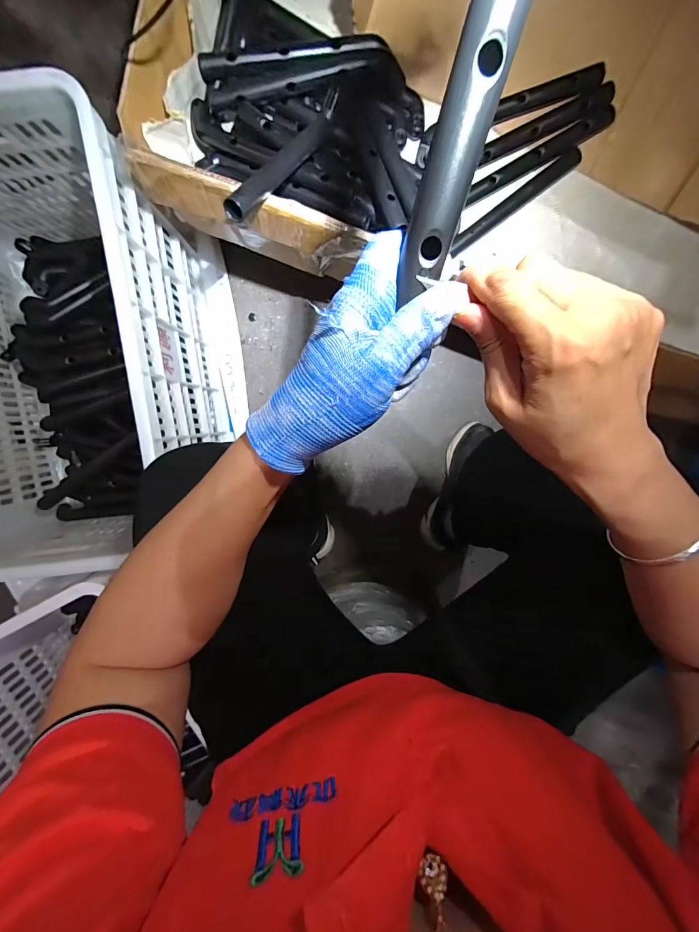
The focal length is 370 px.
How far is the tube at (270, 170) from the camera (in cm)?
42.7
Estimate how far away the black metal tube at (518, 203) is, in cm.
52.2
